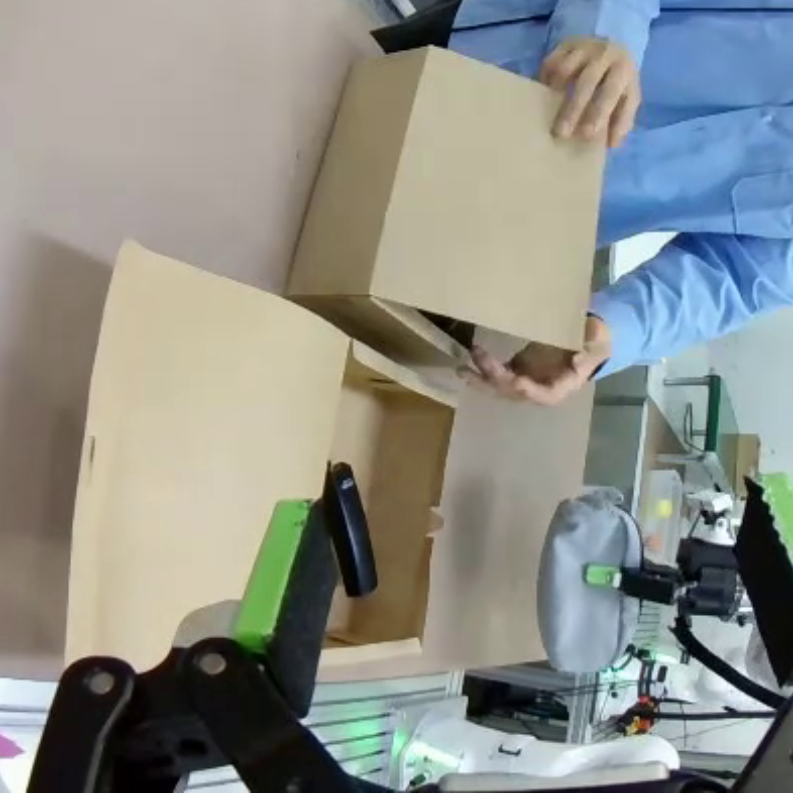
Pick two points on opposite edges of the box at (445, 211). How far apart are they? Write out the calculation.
Real span ≈ 26.0 cm
Endpoints: (318, 176), (591, 251)
Apparent span = √((591 − 318)² + (251 − 176)²) = 283 px
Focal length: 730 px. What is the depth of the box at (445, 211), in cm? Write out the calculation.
Distance from the camera = focal length × real span ÷ apparent span = 730 × 26.0 ÷ 283 = 67.1 cm
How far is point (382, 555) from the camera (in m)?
0.660
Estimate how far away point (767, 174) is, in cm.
75.3
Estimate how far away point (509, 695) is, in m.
2.223
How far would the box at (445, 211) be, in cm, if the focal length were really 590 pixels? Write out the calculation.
Distance from the camera = focal length × real span ÷ apparent span = 590 × 26.0 ÷ 283 = 54.2 cm
